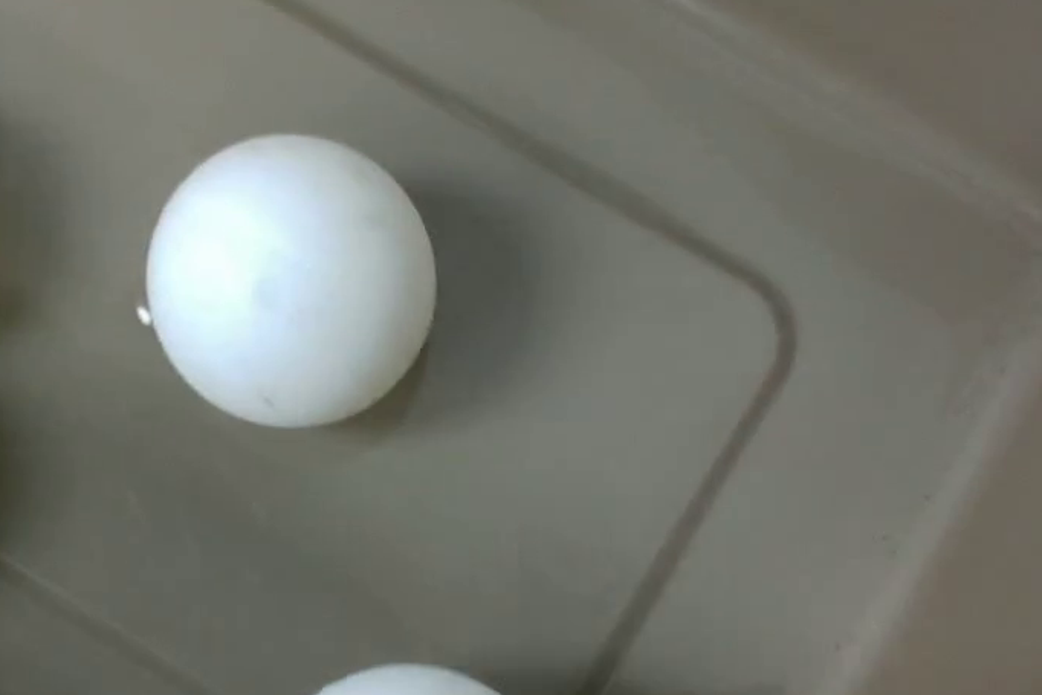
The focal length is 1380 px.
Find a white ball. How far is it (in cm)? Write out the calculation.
Pixel: (289, 280)
Edges: (291, 136), (291, 426)
Apparent size = 426 - 136 = 290 px
Actual size ≈ 3.9 cm
Distance from the camera = focal length · actual size / apparent size = 1380 · 3.9 / 290 = 18.6 cm
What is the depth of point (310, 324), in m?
0.184
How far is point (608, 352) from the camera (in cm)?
21.4
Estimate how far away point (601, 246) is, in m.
0.215
